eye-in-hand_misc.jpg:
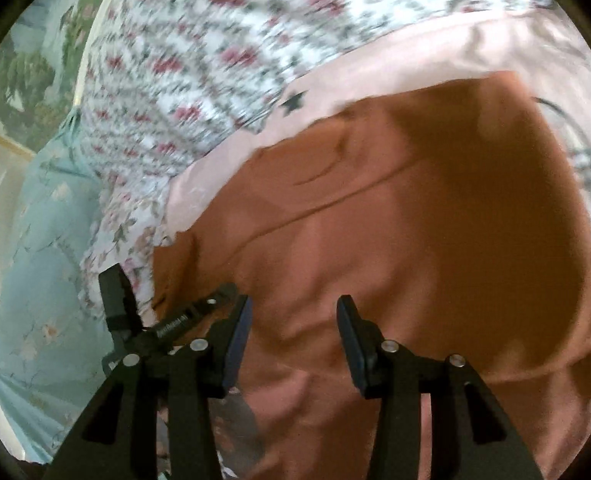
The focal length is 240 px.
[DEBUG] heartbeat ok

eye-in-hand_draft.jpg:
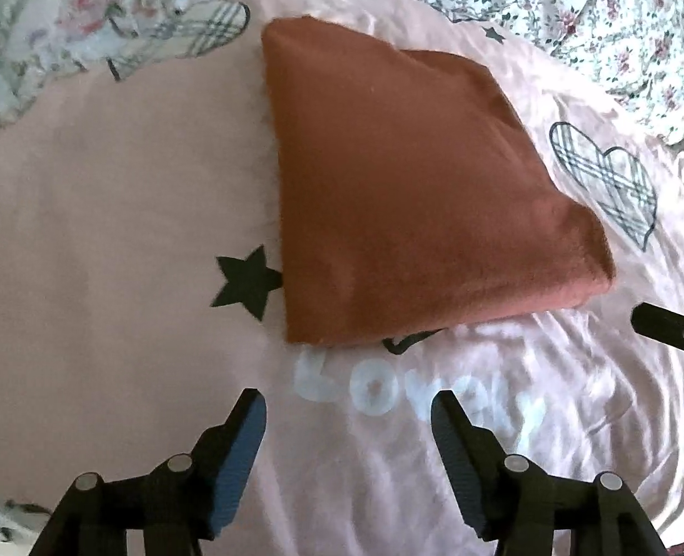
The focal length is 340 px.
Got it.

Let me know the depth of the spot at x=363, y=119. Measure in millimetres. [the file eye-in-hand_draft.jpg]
around 228 mm

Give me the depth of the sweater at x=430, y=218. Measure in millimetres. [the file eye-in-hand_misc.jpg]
around 164 mm

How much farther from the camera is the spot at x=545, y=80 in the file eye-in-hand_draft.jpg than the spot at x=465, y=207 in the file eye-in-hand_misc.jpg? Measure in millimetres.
263 mm

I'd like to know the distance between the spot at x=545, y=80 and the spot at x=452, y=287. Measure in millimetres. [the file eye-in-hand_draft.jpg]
around 469 mm

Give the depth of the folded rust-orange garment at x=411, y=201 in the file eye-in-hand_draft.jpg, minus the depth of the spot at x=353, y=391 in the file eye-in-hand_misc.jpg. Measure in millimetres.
40 mm

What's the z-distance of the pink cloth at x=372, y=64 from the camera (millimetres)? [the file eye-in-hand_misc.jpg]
around 225 mm

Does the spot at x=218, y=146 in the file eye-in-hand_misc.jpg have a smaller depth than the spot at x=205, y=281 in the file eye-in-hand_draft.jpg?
no

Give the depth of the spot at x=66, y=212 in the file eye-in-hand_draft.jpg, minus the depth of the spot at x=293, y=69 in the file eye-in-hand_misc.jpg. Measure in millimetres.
-97 mm

